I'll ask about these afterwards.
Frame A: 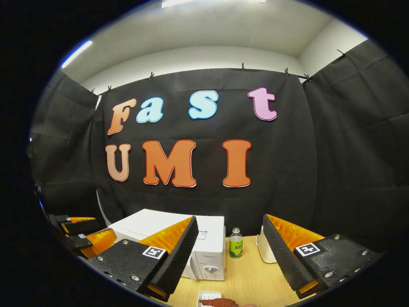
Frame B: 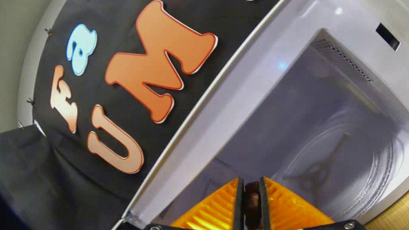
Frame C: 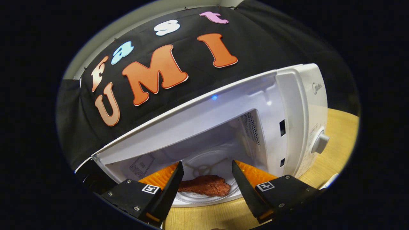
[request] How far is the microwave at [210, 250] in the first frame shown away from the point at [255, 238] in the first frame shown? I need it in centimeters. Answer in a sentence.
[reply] Going straight from the microwave at [210, 250] in the first frame shown to the point at [255, 238] in the first frame shown covers 46.8 centimeters.
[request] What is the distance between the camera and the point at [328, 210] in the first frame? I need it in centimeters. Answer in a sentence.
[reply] The z-distance from the camera to the point at [328, 210] in the first frame is 48.1 centimeters.
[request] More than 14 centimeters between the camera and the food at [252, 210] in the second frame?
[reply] nope
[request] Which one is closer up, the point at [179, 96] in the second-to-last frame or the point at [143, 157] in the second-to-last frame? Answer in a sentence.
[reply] Between the point at [179, 96] in the second-to-last frame and the point at [143, 157] in the second-to-last frame, the one that comes first in depth is the point at [179, 96] in the second-to-last frame.
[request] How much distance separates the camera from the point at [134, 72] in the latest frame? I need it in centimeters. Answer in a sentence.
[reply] The camera is separated from the point at [134, 72] in the latest frame by 42.7 centimeters.
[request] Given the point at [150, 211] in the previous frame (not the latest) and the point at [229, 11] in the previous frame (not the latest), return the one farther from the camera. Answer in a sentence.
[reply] Looking at the point at [150, 211] in the previous frame (not the latest) and the point at [229, 11] in the previous frame (not the latest), the one further back is the point at [229, 11] in the previous frame (not the latest).
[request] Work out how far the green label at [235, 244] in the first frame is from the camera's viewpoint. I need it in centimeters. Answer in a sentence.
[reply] The depth of the green label at [235, 244] in the first frame is 41.4 centimeters.
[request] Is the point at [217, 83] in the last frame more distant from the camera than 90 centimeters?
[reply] nope
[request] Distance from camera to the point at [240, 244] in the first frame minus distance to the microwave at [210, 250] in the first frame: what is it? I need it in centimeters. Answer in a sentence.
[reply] With the microwave at [210, 250] in the first frame set to zero depth, the point at [240, 244] in the first frame sits at 14.7 centimeters.
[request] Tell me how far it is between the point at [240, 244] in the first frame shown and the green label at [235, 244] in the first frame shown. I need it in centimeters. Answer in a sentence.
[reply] In the real scene, the point at [240, 244] in the first frame shown and the green label at [235, 244] in the first frame shown are separated by 2.7 centimeters, point to point.
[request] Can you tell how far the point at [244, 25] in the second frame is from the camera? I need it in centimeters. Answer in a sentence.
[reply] The point at [244, 25] in the second frame appears at a camera distance of 46.2 centimeters.
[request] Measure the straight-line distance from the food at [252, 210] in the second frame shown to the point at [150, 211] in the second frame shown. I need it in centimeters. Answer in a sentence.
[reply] The estimated distance from the point at [150, 211] in the second frame shown to the food at [252, 210] in the second frame shown is 9.1 centimeters.
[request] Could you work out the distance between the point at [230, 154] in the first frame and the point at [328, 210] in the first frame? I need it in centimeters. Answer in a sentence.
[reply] Going straight from the point at [230, 154] in the first frame to the point at [328, 210] in the first frame covers 72.8 centimeters.
